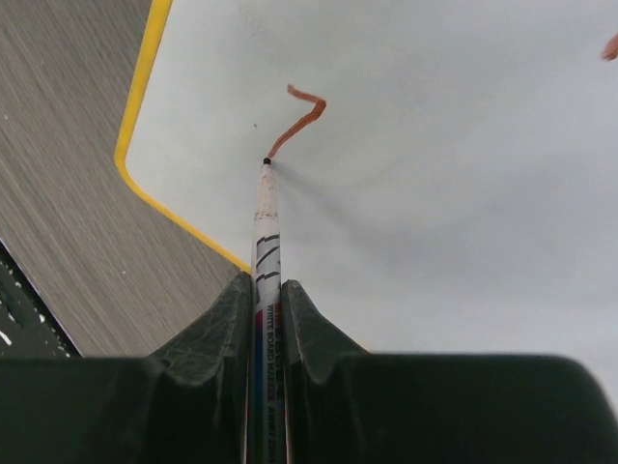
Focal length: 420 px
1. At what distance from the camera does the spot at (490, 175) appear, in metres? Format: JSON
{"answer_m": 0.138}
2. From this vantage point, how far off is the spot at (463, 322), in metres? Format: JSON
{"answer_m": 0.209}
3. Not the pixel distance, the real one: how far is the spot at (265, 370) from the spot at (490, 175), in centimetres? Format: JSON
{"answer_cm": 9.3}
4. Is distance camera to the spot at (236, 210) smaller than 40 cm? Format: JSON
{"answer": true}
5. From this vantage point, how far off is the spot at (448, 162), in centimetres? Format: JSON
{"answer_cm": 14.0}
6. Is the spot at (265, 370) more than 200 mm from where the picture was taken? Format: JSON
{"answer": false}
